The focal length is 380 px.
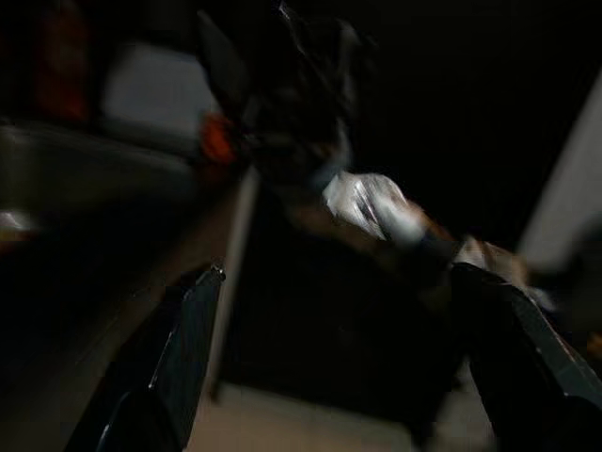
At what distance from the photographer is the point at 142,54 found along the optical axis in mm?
1054

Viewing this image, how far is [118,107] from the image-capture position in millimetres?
1088

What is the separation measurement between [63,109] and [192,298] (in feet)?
3.690

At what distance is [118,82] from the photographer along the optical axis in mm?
1067

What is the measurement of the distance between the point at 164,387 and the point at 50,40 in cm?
117.3

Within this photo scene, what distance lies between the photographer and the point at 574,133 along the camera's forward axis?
2.870 ft

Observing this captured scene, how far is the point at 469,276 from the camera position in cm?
10.0

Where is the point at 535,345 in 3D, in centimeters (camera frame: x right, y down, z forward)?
(4.2, 2.3, 6.9)

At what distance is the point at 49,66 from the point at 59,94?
6.8cm

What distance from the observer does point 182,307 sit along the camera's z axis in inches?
3.19

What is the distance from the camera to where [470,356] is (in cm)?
9.4

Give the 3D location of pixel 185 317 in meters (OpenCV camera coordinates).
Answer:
(-0.025, 0.020, 0.081)

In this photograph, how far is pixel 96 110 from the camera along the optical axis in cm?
104.7

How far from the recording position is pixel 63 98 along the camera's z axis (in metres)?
0.982

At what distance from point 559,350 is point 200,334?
0.247 feet

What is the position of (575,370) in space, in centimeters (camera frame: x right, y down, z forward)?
(4.7, 2.6, 6.5)
